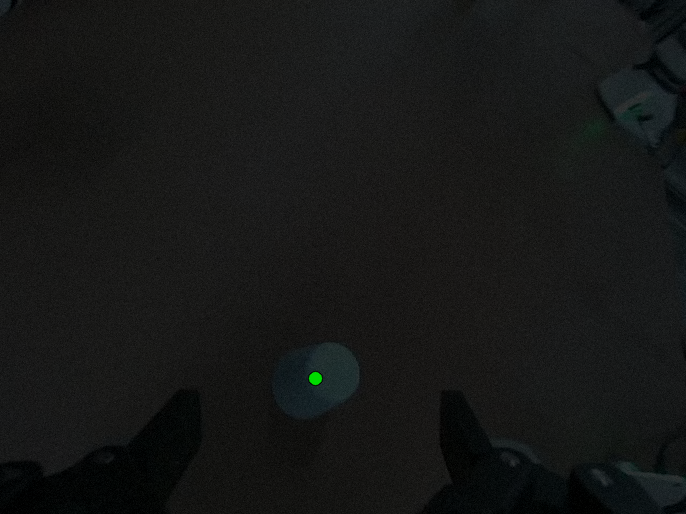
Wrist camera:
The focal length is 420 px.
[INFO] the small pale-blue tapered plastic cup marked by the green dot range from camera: 388 mm.
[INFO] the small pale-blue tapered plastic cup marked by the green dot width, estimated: 66 mm.
